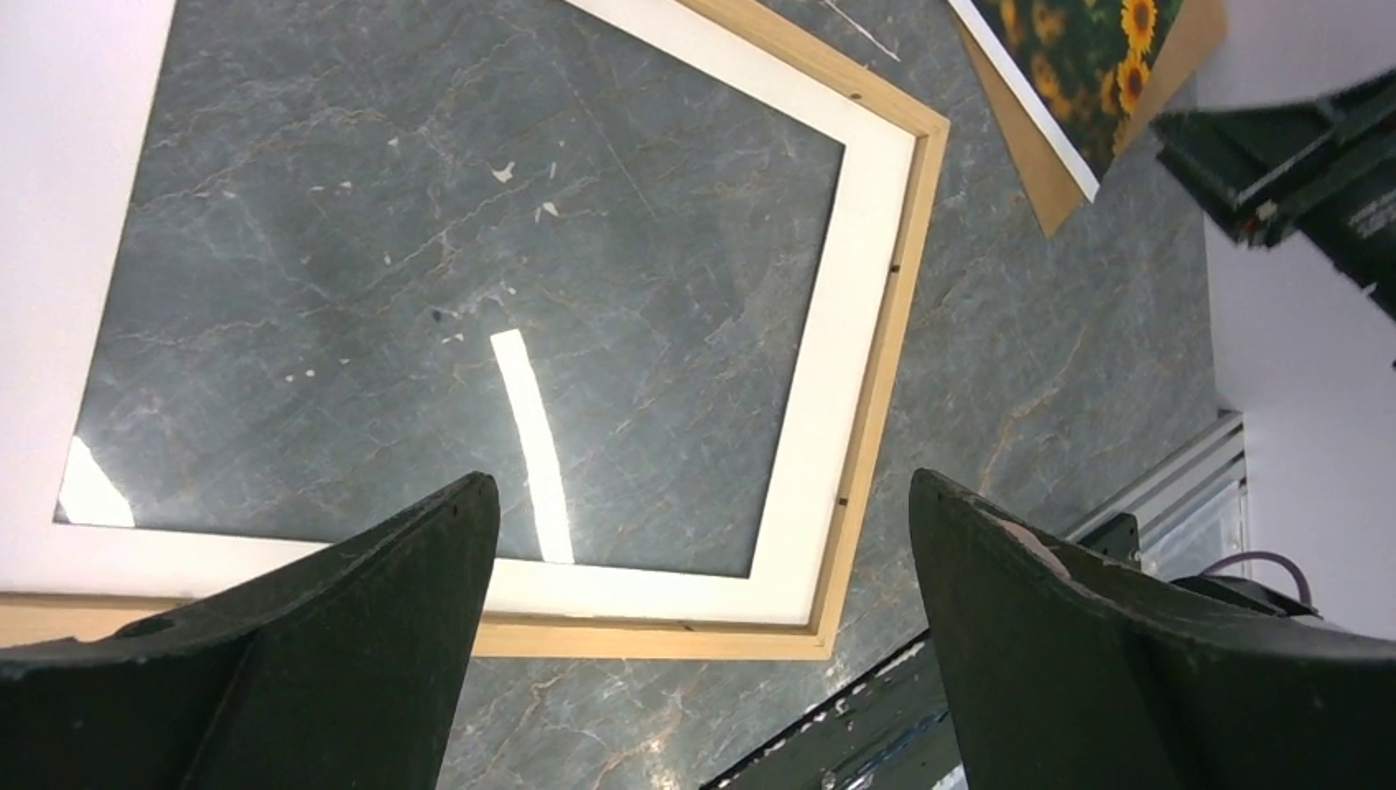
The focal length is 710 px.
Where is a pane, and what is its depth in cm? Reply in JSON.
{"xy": [468, 259], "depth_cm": 31.3}
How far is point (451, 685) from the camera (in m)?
0.121
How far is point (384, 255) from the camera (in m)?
0.296
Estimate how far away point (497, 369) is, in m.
0.325
